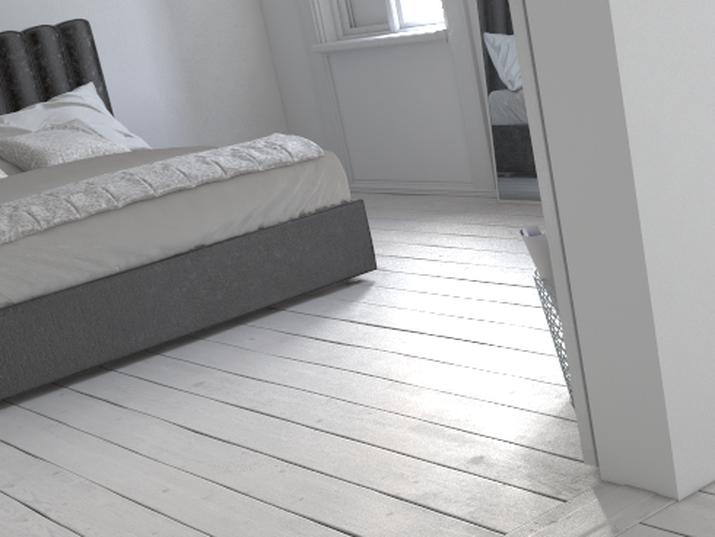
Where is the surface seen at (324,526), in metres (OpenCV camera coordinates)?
(-0.07, 0.57, 2.85)

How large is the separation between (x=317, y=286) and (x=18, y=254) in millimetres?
1136

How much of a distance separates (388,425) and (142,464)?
67cm

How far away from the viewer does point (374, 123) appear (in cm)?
708

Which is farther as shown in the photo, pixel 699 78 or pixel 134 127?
pixel 134 127

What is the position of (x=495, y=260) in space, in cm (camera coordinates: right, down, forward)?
(54, -3, 503)

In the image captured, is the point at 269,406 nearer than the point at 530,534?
No

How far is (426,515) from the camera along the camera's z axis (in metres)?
2.77

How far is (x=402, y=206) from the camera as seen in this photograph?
261 inches

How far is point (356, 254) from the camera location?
16.6 feet

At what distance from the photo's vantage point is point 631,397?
2.61m

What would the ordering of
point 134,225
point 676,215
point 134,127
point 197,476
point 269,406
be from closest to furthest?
1. point 676,215
2. point 197,476
3. point 269,406
4. point 134,225
5. point 134,127

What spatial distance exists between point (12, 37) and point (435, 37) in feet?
6.47

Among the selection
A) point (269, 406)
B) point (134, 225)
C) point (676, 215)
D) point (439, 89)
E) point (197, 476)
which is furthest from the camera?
point (439, 89)

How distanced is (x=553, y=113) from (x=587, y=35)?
0.62 ft

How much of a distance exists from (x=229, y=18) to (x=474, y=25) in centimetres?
188

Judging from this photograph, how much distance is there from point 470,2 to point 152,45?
6.53 feet

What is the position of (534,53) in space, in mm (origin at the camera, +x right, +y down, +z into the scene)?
(349, -422, 2563)

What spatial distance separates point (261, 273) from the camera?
483 cm

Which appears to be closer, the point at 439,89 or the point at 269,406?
the point at 269,406

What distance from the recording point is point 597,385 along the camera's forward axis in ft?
8.80

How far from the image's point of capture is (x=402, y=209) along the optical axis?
6533mm

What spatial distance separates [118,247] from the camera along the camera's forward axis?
14.7ft
